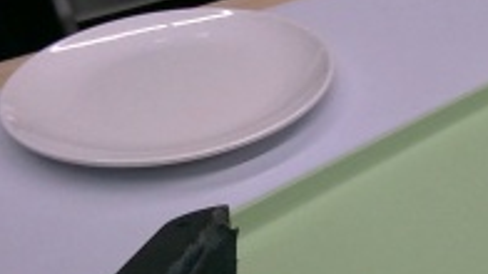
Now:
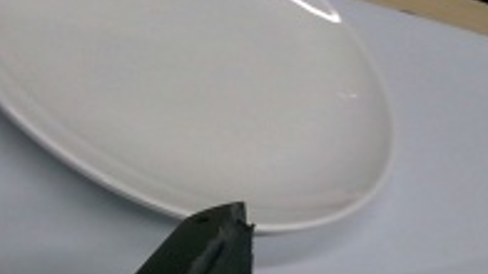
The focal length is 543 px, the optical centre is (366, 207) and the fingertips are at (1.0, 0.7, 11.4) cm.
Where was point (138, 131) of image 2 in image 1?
[152, 140]
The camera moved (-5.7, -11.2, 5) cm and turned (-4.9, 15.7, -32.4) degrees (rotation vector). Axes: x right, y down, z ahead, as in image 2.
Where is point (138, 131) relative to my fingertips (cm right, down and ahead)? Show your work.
Same point in image 1: (152, 140)
Lens distortion: small
Corrected for the turn = (152, 140) rotated by (4.9, -15.7, 32.4) degrees = (56, -89)
Parallax in y = -89 − 131 = -220 px
Pixels from centre = -89 − 207 = -296 px
Depth = (focal length × move down − pixels from centre × move ahead) ÷ parallax = (543 × (-11.2) − (-296) × 5) ÷ (-220) = (-6081.6 − (-1480)) ÷ (-220) = -4601.6 ÷ (-220) = 20.9 cm
Right of the camera = (x − centre x) × depth ÷ focal length = (138 − 366) × 20.9 ÷ 543 = -8.8 cm
Down from the camera = (y − centre y) × depth ÷ focal length = (131 − 207) × 20.9 ÷ 543 = -2.9 cm
From the fingertips = (right, down, depth) − fingertips = (-8.8, -2.9, 20.9) − (1.0, 0.7, 11.4) = (-9.8, -3.6, 9.5) cm
Would the fingertips close on that exact spot? no
